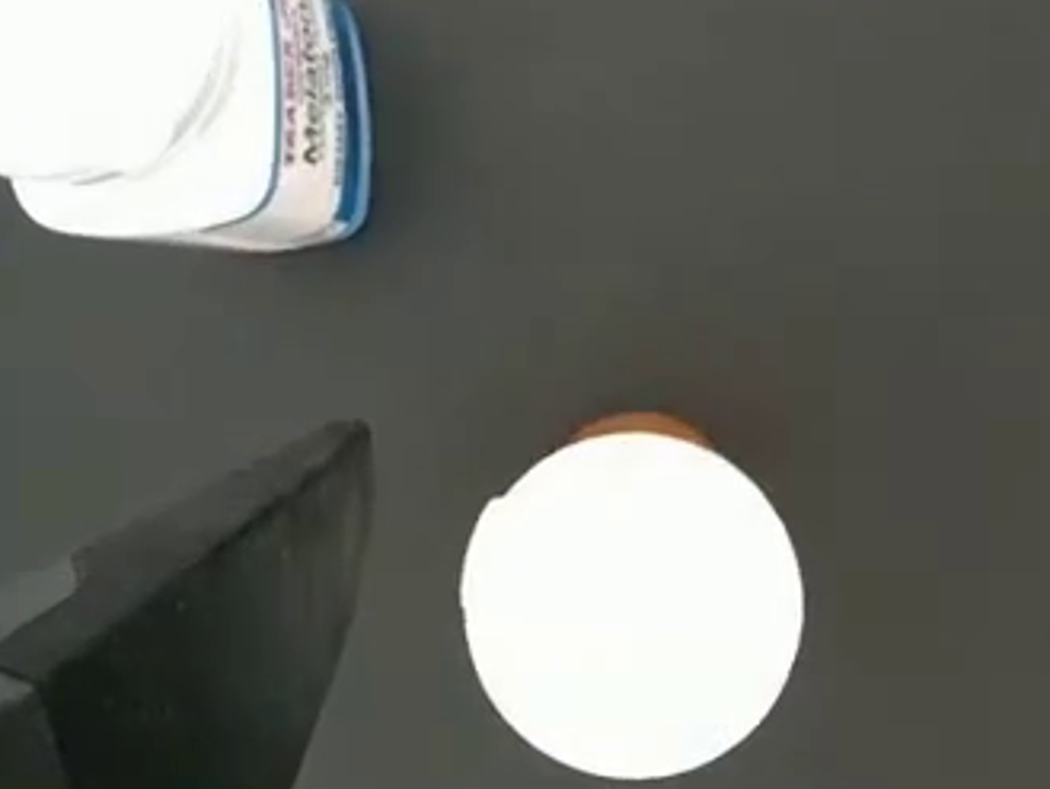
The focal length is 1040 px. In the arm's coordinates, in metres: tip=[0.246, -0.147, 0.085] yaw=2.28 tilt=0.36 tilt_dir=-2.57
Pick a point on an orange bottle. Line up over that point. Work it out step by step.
Orange bottle: pixel (633, 608)
Spot straight below the gripper: (708, 435)
Gap right in the image: about -0.010 m
Gap up in the image: about -0.022 m
Image right, in the arm's axes = (cos(yaw), sin(yaw)) = (cos(2.28), sin(2.28)) = (-0.651, 0.759)
Image up, in the arm's axes = (-sin(yaw), cos(yaw)) = (-0.759, -0.651)
Move = gap right * image right + gap up * image up = -0.010 * (-0.651, 0.759) + (-0.022) * (-0.759, -0.651) = (0.023, 0.007) m
Goal = tip + move = (0.246, -0.147) + (0.023, 0.007) = (0.269, -0.140) m
Distance to move = sqrt(0.023^2 + 0.007^2) = 0.024 m
Lined up already (within 0.02 m)? 0.024 >= 0.02, so no
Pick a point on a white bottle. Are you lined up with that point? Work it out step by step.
White bottle: pixel (122, 49)
Spot straight below the gripper: (708, 435)
Gap right in the image: about -0.069 m
Gap up in the image: about 0.047 m
Image right, in the arm's axes = (cos(yaw), sin(yaw)) = (cos(2.28), sin(2.28)) = (-0.651, 0.759)
Image up, in the arm's axes = (-sin(yaw), cos(yaw)) = (-0.759, -0.651)
Move = gap right * image right + gap up * image up = -0.069 * (-0.651, 0.759) + 0.047 * (-0.759, -0.651) = (0.009, -0.083) m
Goal = tip + move = (0.246, -0.147) + (0.009, -0.083) = (0.255, -0.230) m
Distance to move = sqrt(0.009^2 + (-0.083)^2) = 0.083 m
Lined up (within 0.02 m)? 0.083 >= 0.02, so no
